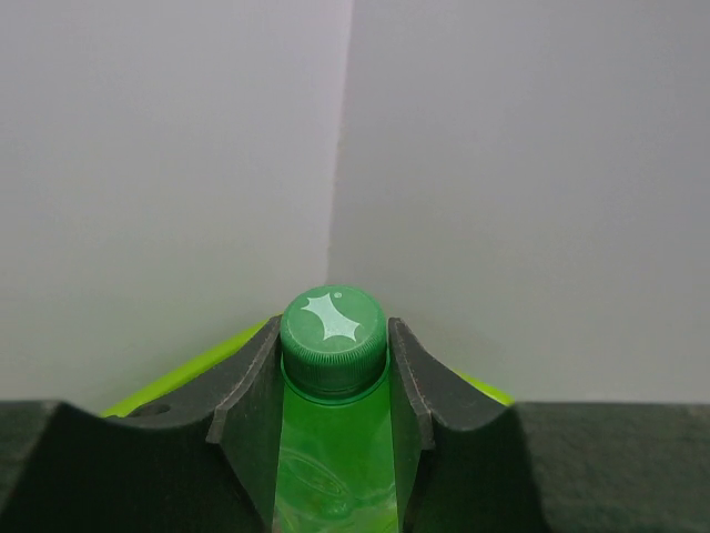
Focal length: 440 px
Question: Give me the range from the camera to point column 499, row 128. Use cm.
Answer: 46.0

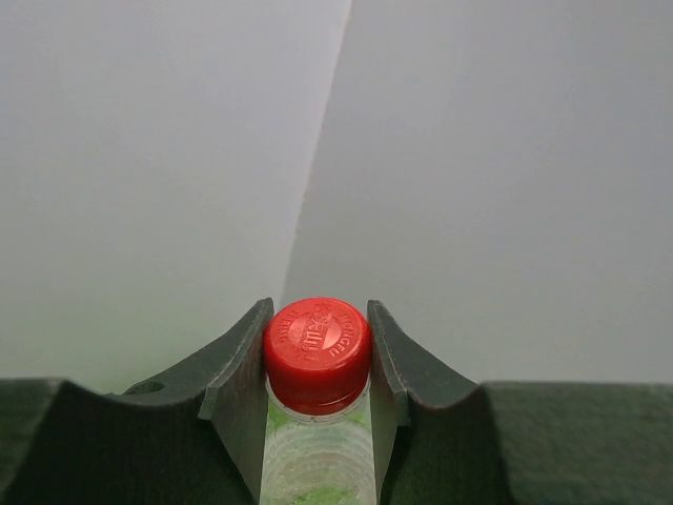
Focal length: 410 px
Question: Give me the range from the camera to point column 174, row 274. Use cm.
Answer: 40.3

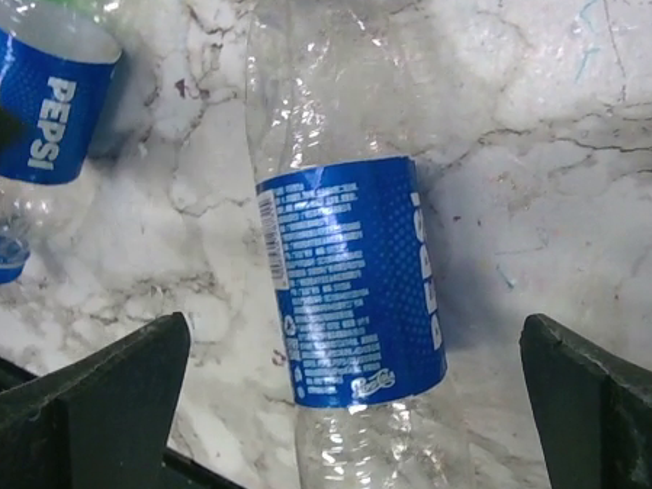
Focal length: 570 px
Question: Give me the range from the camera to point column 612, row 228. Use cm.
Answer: 17.5

